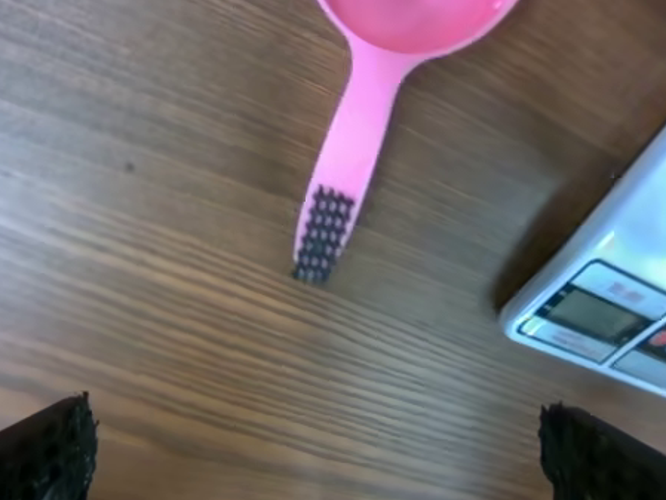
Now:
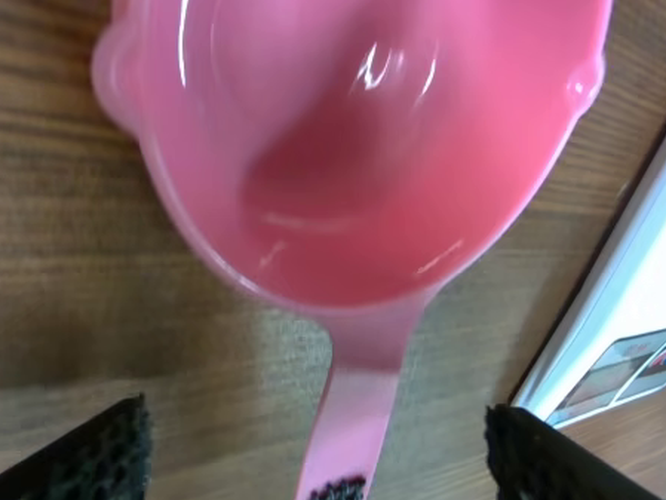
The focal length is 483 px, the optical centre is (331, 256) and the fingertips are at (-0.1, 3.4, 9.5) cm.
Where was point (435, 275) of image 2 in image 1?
[428, 43]
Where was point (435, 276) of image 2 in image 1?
[426, 46]
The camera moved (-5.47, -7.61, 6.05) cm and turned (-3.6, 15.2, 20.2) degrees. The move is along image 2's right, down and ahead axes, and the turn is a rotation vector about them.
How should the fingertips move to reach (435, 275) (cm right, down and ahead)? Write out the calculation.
Same point in image 1: (428, 43)
Lens distortion: small
Corrected for the turn = (428, 43) rotated by (3.6, -15.2, -20.2) degrees = (215, 7)
Disparity in y = 7 - 275 = -268 px
Pixels from centre = 7 - 256 = -249 px
Depth = (focal length × move down - pixels from centre × move ahead) / disparity = (483 × (-7.61) - (-249) × 6.05) / (-268) = (-3675.63 - (-1506.45)) / (-268) = -2169.18 / (-268) = 8.1 cm
Right of the camera = (x - centre x) × depth / focal length = (435 - 331) × 8.1 / 483 = 1.7 cm
Down from the camera = (y - centre y) × depth / focal length = (275 - 256) × 8.1 / 483 = 0.3 cm
Offset = (right, down, depth) - fingertips = (1.7, 0.3, 8.1) - (-0.1, 3.4, 9.5) = (1.8, -3.1, -1.4) cm
Between the fingers? no
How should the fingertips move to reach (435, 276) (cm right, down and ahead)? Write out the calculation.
Same point in image 1: (426, 46)
Lens distortion: small
Corrected for the turn = (426, 46) rotated by (3.6, -15.2, -20.2) degrees = (214, 10)
Disparity in y = 10 - 276 = -266 px
Pixels from centre = 10 - 256 = -246 px
Depth = (focal length × move down - pixels from centre × move ahead) / disparity = (483 × (-7.61) - (-246) × 6.05) / (-266) = (-3675.63 - (-1488.3)) / (-266) = -2187.33 / (-266) = 8.2 cm
Right of the camera = (x - centre x) × depth / focal length = (435 - 331) × 8.2 / 483 = 1.8 cm
Down from the camera = (y - centre y) × depth / focal length = (276 - 256) × 8.2 / 483 = 0.3 cm
Offset = (right, down, depth) - fingertips = (1.8, 0.3, 8.2) - (-0.1, 3.4, 9.5) = (1.9, -3.1, -1.3) cm
Between the fingers? no
